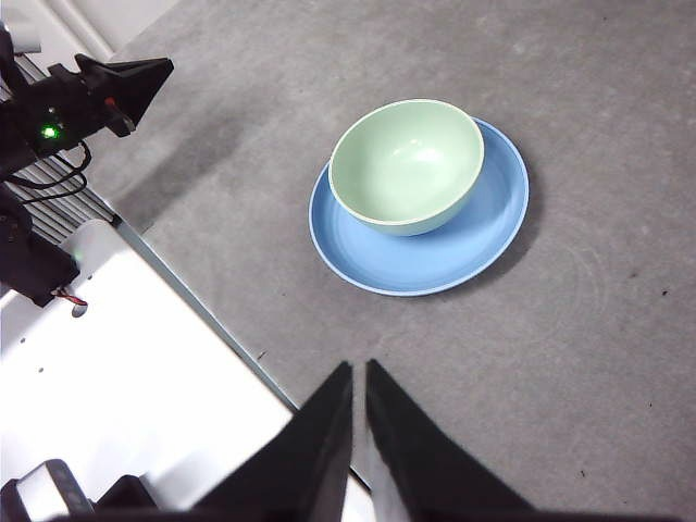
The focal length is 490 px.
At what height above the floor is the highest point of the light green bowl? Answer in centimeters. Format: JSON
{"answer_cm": 5.9}
